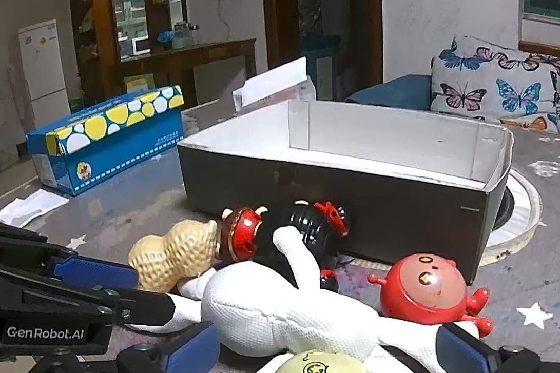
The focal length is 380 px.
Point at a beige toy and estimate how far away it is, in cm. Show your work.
Location: (186, 252)
Endpoints: (168, 232), (187, 278)
Span in the image = √((187 - 168)² + (278 - 232)²) = 50 px
Physical span ≈ 3.5 cm
Distance from the camera = focal length × physical span / span in the image = 380 × 3.5 / 50 = 26.6 cm
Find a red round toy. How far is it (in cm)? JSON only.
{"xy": [422, 290], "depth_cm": 19.3}
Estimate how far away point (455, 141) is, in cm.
39.3
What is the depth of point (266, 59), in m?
2.506
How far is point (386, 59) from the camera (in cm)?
210.0
